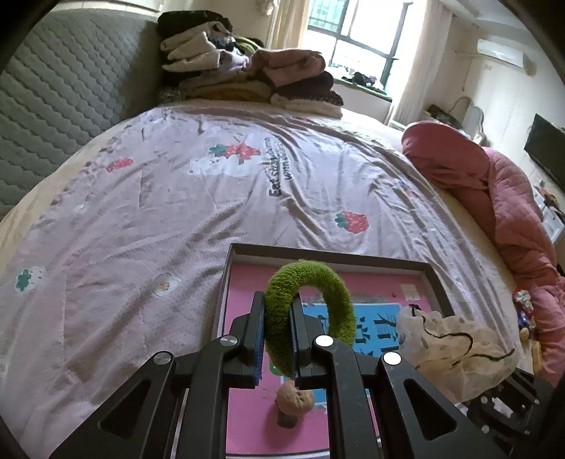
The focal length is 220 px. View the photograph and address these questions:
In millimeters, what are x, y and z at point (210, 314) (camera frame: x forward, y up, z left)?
(209, -74, 71)

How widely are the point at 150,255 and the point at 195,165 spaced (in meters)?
0.225

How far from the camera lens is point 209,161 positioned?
1.320 ft

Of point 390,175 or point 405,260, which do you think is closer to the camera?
point 405,260

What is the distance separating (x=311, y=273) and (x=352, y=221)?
0.276 meters

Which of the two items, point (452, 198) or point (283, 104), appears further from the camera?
point (283, 104)

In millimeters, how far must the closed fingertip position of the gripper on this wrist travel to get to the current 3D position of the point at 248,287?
114

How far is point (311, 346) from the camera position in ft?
0.251

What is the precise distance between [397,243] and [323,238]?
0.487ft

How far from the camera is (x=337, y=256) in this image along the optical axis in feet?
0.877

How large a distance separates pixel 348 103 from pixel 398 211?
8.162 feet

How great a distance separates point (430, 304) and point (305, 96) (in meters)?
1.022

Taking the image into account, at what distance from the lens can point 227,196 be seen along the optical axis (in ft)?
1.105

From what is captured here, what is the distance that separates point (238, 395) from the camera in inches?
6.10

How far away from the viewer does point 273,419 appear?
0.143 meters

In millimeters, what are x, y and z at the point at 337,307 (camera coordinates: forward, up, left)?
(126, -40, -36)

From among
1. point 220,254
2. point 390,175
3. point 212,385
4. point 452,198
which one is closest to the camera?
point 212,385

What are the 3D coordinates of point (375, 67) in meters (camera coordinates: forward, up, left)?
(2.247, 2.637, -1.453)

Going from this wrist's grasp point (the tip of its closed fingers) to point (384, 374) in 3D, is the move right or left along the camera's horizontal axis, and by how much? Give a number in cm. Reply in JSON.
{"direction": "right", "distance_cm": 3.6}

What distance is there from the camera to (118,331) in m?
0.163

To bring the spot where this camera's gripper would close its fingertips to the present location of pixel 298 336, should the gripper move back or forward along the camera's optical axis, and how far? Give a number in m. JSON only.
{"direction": "back", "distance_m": 0.049}

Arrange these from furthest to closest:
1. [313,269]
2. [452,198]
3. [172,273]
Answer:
[452,198], [172,273], [313,269]

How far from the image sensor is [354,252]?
1.039 feet

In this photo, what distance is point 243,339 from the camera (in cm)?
7.9

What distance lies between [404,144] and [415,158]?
10.1cm

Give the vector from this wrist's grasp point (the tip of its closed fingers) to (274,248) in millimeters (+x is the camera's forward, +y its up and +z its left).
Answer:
(125, 27, 5)
